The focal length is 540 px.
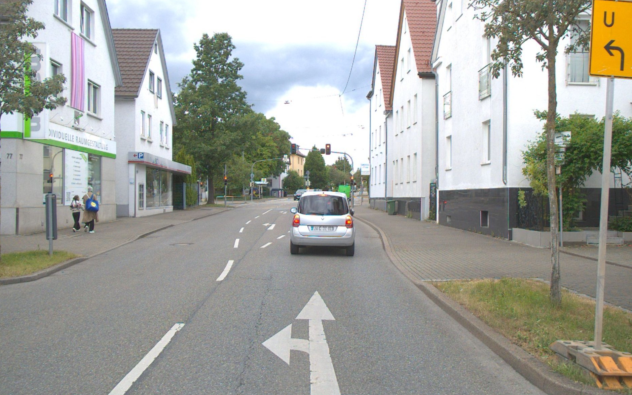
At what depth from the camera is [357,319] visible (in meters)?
6.83

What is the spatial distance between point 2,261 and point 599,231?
14.7 meters

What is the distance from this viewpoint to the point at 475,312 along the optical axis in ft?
22.2

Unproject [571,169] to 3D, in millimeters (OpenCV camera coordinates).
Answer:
(6817, -717, 14417)

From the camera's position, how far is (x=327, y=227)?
13142mm

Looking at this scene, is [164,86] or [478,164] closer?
[478,164]

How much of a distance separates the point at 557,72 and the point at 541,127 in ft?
5.56

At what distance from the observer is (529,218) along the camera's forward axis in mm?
16490

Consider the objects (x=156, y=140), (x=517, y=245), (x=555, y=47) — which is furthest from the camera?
(x=156, y=140)

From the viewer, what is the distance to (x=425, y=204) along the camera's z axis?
28.1 m

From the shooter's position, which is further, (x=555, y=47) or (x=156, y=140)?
(x=156, y=140)

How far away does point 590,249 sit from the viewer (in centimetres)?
1394

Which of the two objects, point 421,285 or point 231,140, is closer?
point 421,285

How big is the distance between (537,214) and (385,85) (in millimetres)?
26140

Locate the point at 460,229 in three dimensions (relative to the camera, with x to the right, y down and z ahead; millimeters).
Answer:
(5664, 1203, 21202)

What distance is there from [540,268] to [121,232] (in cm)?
1577

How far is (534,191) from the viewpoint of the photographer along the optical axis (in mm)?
14638

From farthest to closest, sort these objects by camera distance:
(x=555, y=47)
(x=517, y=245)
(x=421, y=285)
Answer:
1. (x=517, y=245)
2. (x=421, y=285)
3. (x=555, y=47)

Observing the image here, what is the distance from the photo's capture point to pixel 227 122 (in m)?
57.9

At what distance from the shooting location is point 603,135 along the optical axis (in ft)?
45.1

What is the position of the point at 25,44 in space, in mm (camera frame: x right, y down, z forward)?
(-5548, -2785, 10419)

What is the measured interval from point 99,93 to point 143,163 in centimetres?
615

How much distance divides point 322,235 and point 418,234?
7.42m
